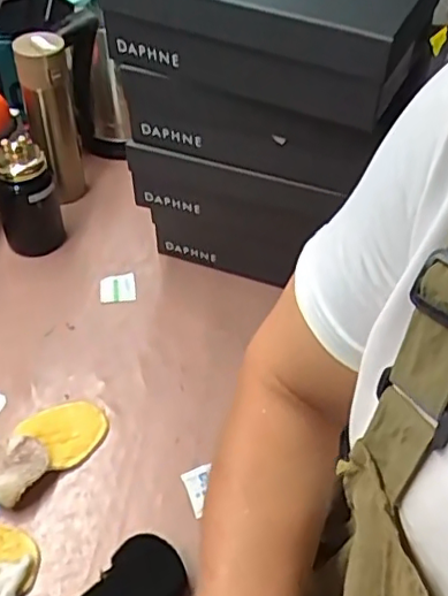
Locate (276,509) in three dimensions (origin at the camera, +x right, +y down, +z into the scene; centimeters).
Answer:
(3.0, 12.0, 38.7)

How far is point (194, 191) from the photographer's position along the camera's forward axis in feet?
2.54

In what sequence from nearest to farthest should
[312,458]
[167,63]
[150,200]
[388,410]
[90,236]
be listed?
[388,410], [312,458], [167,63], [150,200], [90,236]

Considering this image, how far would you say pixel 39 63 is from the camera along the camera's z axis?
829 millimetres

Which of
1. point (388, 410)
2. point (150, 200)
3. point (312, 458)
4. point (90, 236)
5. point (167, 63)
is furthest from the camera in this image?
point (90, 236)

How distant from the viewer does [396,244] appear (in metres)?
0.30

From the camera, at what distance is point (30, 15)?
1.12 meters

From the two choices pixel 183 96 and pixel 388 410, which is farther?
pixel 183 96

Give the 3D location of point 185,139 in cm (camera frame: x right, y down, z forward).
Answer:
(-4.2, -17.6, 73.4)

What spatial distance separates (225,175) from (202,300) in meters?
0.19

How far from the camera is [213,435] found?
745 mm

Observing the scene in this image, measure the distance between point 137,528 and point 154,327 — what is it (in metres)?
0.26

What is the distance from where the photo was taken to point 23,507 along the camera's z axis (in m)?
0.67

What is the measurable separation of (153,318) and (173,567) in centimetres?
32.3

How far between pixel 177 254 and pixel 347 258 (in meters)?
0.58

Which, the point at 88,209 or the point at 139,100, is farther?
the point at 88,209

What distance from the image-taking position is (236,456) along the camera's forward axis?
0.40 m

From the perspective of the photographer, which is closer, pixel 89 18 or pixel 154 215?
pixel 154 215

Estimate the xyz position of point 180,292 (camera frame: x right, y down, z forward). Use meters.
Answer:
(-0.057, -0.007, 0.872)

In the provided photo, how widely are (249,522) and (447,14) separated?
0.72 metres

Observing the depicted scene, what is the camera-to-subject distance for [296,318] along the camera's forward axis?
396 mm

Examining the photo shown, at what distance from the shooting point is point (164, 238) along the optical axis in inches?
35.10

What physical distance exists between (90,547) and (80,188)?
1.994 feet
